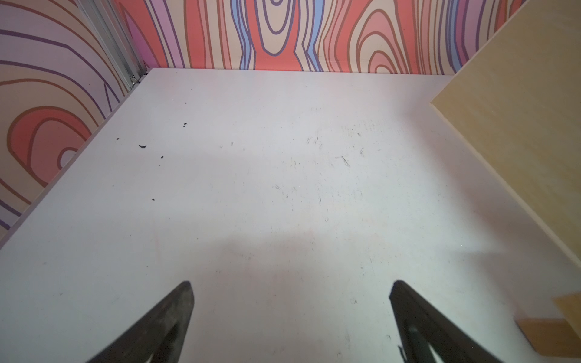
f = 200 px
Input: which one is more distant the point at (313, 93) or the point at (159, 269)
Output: point at (313, 93)
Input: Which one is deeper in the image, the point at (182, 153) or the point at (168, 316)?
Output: point at (182, 153)
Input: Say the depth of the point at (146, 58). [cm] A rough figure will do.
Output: 39
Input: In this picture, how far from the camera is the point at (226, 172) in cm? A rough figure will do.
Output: 22
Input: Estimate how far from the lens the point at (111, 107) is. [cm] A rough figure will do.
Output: 36
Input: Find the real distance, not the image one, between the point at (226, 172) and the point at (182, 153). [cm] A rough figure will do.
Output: 6
